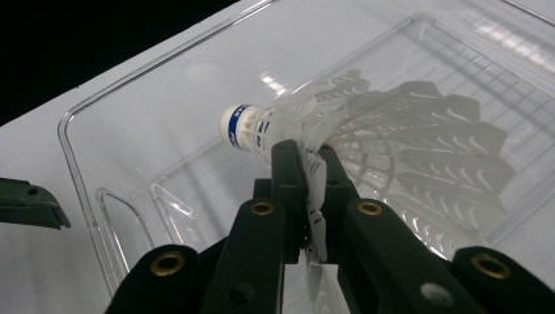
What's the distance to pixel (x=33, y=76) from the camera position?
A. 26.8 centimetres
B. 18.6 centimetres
A
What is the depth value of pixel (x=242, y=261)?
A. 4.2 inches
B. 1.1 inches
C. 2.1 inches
C
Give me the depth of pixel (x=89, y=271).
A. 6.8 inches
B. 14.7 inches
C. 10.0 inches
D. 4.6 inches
A
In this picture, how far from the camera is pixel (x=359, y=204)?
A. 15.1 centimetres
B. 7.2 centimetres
B
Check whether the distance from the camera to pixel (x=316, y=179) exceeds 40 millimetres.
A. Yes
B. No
A
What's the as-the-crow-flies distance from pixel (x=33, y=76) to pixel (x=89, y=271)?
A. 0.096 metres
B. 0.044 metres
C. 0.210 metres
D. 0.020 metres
C
